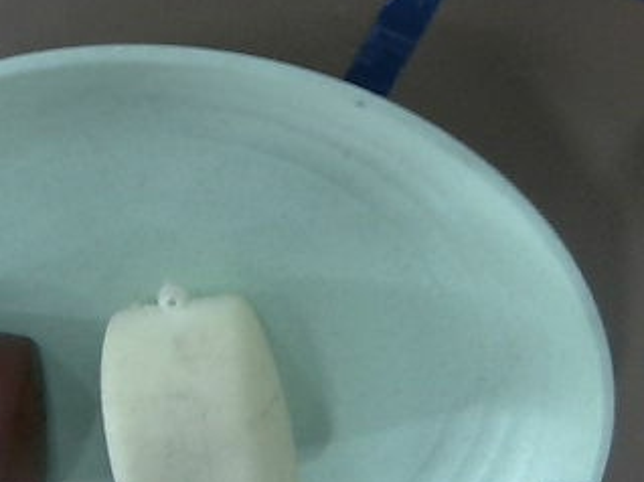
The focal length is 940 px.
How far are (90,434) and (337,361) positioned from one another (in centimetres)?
6.7

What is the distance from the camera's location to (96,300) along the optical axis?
217 millimetres

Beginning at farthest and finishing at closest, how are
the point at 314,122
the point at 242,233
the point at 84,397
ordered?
the point at 84,397, the point at 242,233, the point at 314,122

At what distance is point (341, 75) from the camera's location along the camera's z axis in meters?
0.19

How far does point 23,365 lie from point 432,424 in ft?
0.33

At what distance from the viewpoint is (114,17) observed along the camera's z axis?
0.595 ft

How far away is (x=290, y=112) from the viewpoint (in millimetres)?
187

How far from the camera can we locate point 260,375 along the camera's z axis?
0.20 meters

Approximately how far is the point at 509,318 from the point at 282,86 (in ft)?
0.27

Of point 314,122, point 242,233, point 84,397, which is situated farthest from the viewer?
point 84,397

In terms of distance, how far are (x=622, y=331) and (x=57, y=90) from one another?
14.3cm

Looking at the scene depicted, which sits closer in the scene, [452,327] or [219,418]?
[219,418]

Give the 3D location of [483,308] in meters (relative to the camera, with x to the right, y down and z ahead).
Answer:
(0.036, 0.015, 0.219)

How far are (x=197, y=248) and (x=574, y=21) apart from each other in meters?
0.09

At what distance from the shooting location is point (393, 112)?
0.17 m

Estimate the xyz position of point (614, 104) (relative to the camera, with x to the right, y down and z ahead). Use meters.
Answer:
(0.060, -0.028, 0.198)

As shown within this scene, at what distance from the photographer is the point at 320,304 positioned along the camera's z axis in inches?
8.70

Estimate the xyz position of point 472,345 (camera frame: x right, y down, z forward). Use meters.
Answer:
(0.035, 0.024, 0.227)

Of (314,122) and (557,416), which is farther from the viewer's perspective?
(557,416)

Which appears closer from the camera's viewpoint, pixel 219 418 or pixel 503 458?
pixel 219 418

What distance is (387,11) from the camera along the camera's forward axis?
184 mm

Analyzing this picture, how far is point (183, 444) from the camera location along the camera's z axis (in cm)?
19.4

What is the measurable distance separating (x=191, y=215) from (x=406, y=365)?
66 millimetres
